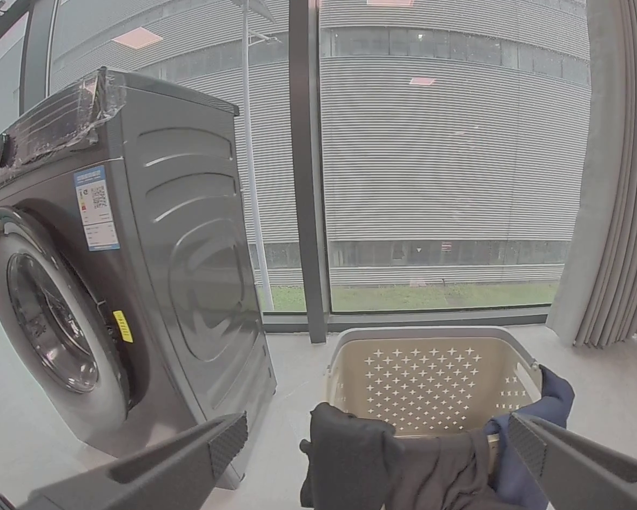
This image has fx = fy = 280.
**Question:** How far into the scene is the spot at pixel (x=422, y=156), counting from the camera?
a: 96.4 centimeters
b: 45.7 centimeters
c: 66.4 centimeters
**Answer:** a: 96.4 centimeters

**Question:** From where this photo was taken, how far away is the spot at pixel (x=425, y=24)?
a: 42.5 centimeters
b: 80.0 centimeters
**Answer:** b: 80.0 centimeters

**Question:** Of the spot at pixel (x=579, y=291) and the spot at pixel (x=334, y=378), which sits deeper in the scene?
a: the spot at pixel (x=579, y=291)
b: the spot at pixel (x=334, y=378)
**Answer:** a: the spot at pixel (x=579, y=291)

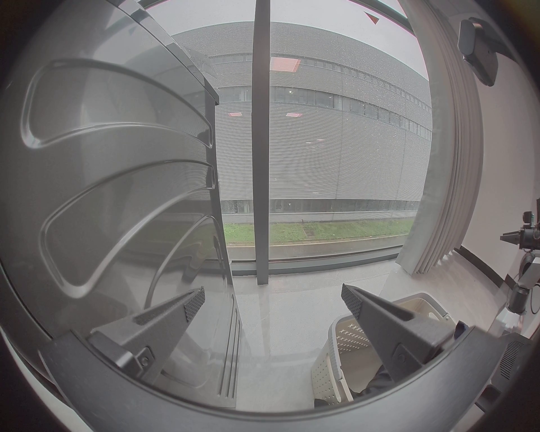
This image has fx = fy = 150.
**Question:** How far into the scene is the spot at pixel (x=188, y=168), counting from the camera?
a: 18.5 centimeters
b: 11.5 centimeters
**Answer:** a: 18.5 centimeters

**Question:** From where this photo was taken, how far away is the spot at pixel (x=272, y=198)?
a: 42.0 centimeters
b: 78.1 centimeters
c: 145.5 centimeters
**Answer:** b: 78.1 centimeters

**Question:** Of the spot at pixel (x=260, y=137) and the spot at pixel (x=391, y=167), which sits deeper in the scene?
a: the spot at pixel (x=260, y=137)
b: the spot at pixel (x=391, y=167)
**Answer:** b: the spot at pixel (x=391, y=167)

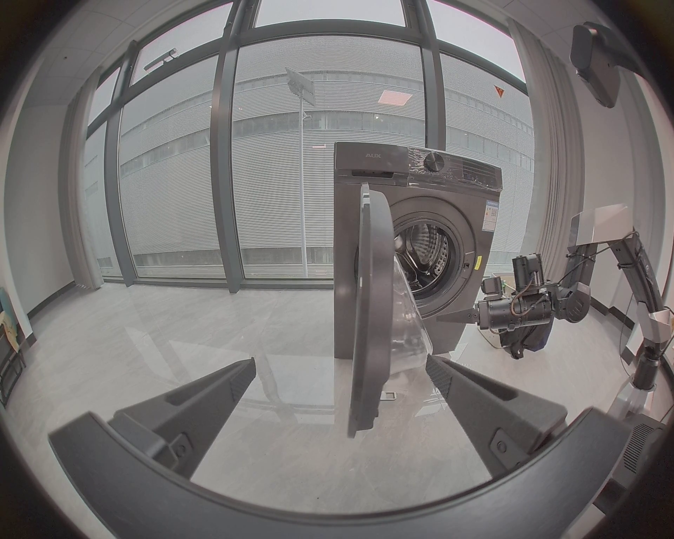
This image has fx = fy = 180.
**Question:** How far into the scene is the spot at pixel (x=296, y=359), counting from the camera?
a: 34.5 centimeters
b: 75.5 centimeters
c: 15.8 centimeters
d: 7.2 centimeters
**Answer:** b: 75.5 centimeters

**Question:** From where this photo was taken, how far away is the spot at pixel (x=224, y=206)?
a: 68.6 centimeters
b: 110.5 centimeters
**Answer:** b: 110.5 centimeters

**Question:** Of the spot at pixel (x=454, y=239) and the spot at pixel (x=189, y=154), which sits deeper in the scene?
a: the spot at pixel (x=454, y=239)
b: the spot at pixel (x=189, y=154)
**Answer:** b: the spot at pixel (x=189, y=154)

